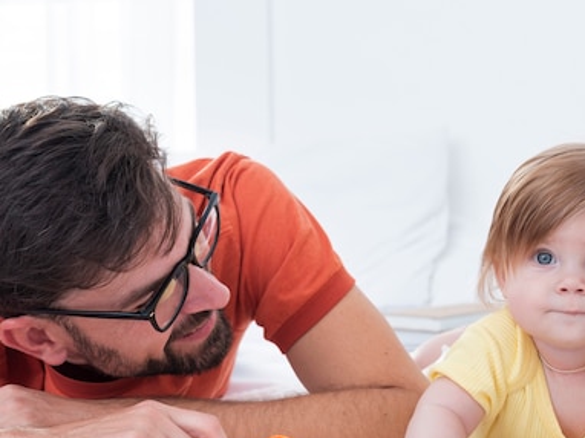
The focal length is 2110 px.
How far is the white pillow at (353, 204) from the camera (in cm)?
298.3
